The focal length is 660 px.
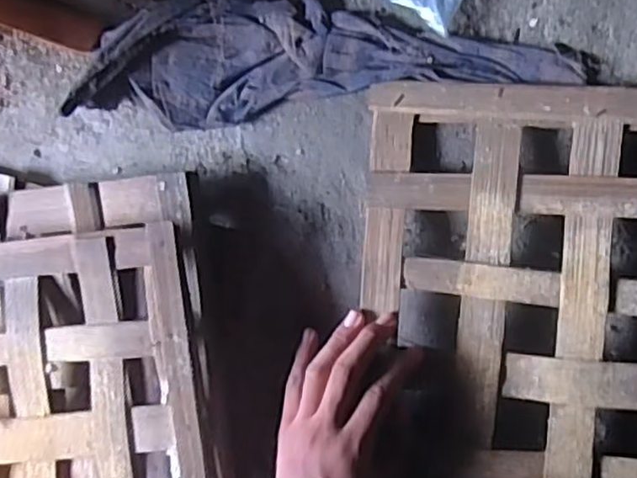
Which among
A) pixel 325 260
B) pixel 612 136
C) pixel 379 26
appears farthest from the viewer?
pixel 325 260

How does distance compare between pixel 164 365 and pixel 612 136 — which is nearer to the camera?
pixel 612 136

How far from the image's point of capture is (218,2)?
469 mm

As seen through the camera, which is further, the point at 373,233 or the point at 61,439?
the point at 61,439

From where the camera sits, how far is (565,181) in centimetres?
42.3

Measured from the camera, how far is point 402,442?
46.4 centimetres

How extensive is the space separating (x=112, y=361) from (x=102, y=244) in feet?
0.28

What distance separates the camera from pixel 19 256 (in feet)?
1.69

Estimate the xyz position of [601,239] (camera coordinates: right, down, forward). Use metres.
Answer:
(0.188, 0.001, 0.417)

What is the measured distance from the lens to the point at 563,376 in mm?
432

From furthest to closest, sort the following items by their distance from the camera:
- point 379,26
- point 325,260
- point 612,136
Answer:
point 325,260
point 379,26
point 612,136

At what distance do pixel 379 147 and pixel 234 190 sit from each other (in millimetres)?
124

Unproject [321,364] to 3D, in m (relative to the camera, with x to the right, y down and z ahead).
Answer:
(0.004, 0.086, 0.461)

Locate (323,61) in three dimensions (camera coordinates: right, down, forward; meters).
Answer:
(0.004, -0.127, 0.469)

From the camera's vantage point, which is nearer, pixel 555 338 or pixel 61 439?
pixel 555 338

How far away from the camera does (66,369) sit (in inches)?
20.87

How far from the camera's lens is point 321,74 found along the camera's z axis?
0.47 m

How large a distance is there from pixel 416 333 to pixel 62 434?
0.27 meters

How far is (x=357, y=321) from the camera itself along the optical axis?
46.9 cm

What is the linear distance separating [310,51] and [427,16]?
0.286 ft

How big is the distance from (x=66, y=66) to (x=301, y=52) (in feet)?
0.68

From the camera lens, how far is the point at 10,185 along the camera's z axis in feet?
1.85

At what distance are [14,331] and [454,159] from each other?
34.7 centimetres
